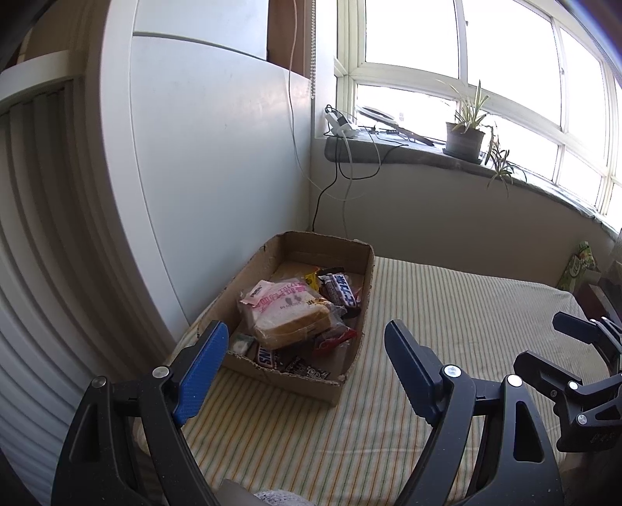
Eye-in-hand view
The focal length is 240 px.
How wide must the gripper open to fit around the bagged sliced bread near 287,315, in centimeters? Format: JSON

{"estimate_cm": 8.7}

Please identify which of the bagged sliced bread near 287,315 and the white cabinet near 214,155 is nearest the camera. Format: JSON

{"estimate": "bagged sliced bread"}

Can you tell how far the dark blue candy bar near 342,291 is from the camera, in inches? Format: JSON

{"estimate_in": 12.2}

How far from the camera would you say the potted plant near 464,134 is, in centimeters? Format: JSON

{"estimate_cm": 54.9}

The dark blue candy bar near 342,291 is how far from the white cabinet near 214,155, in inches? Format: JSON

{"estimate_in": 10.3}

